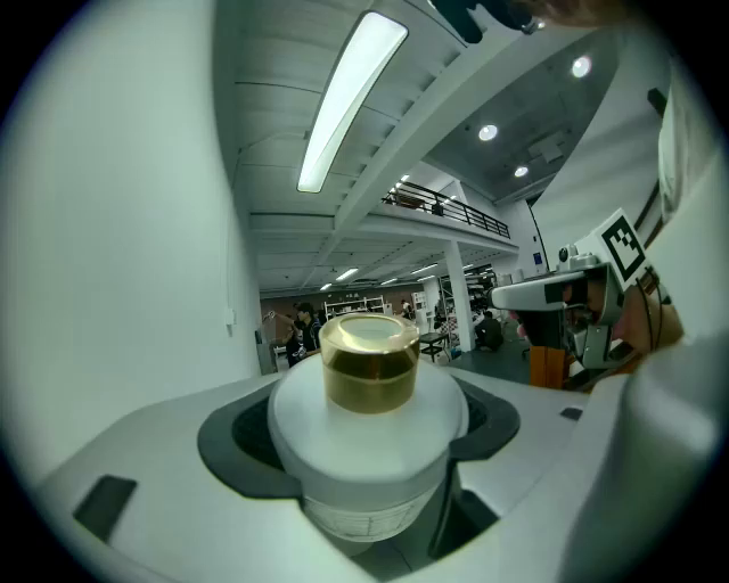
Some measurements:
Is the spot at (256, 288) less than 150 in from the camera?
Yes
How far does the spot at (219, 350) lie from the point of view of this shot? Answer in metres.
Roughly 0.68 m
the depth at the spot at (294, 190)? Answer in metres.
Roughly 1.54 m
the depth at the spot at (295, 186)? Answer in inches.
Roughly 58 in
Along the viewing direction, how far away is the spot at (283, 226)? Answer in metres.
Roughly 1.89 m
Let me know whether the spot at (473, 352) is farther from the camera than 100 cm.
Yes
